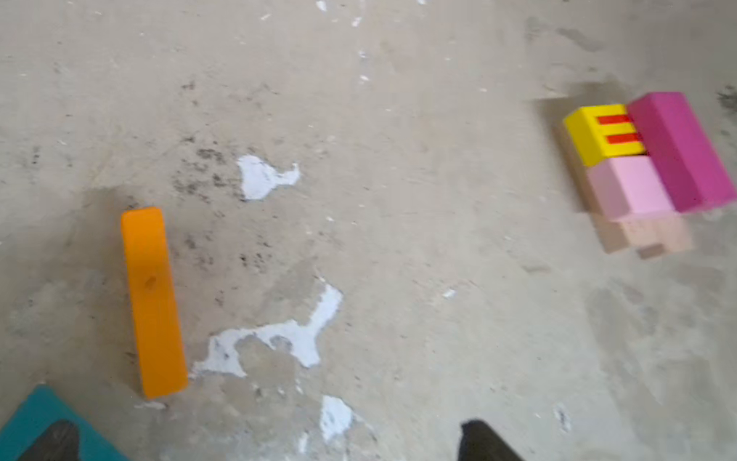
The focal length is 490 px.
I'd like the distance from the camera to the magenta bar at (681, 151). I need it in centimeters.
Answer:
Around 28.6cm.
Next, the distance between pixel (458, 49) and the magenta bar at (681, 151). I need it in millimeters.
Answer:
Around 123mm.
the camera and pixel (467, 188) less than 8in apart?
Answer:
No.
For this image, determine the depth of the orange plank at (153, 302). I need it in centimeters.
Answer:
Around 15.3cm.
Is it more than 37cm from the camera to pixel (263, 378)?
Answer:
No.
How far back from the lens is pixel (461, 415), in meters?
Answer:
Around 0.229m.
